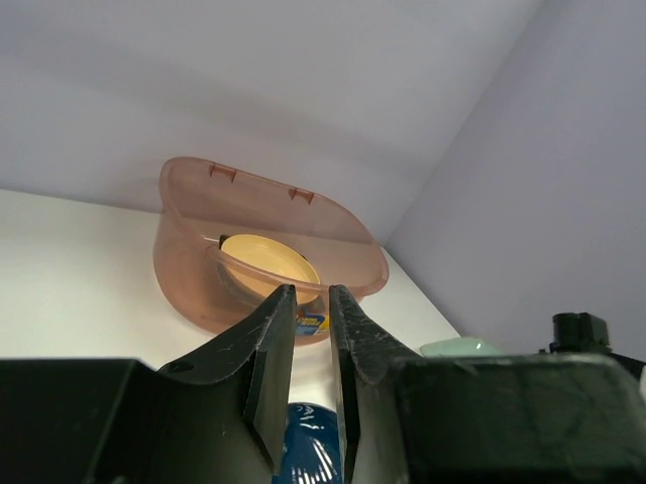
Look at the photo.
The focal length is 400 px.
<question>depth from camera for the spot at pixel (x=22, y=113)
Answer in a sentence.</question>
<answer>The distance from the camera to the spot at pixel (x=22, y=113) is 23.2 inches.</answer>
<question>depth from camera for the spot at pixel (x=562, y=83)
Answer in a sentence.</question>
<answer>The distance from the camera to the spot at pixel (x=562, y=83) is 33.4 inches.</answer>
<question>depth from camera for the spot at pixel (x=29, y=45)
Answer in a sentence.</question>
<answer>The distance from the camera to the spot at pixel (x=29, y=45) is 21.5 inches.</answer>
<question>depth from camera for the spot at pixel (x=284, y=384)
Answer in a sentence.</question>
<answer>The distance from the camera to the spot at pixel (x=284, y=384) is 4.6 inches.</answer>
<question>depth from camera for the spot at pixel (x=83, y=418)
Answer in a sentence.</question>
<answer>The distance from the camera to the spot at pixel (x=83, y=418) is 1.2 inches.</answer>
<question>depth from camera for the spot at pixel (x=84, y=467)
Answer in a sentence.</question>
<answer>The distance from the camera to the spot at pixel (x=84, y=467) is 1.2 inches.</answer>
<question>What's the camera depth reading for the spot at pixel (x=310, y=385)? Answer in a sentence.</question>
<answer>From the viewpoint of this photo, the spot at pixel (x=310, y=385) is 24.1 inches away.</answer>
